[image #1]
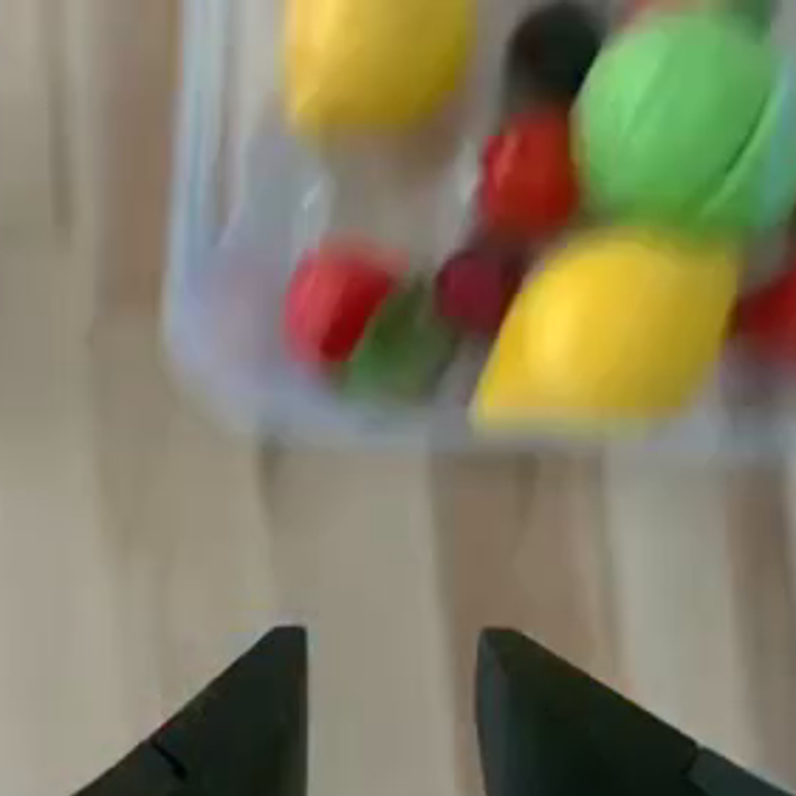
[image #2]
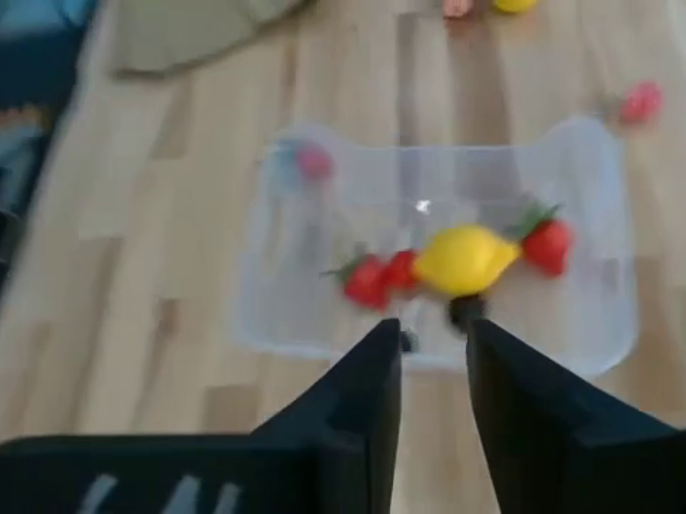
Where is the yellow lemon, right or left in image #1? right
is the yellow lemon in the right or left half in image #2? right
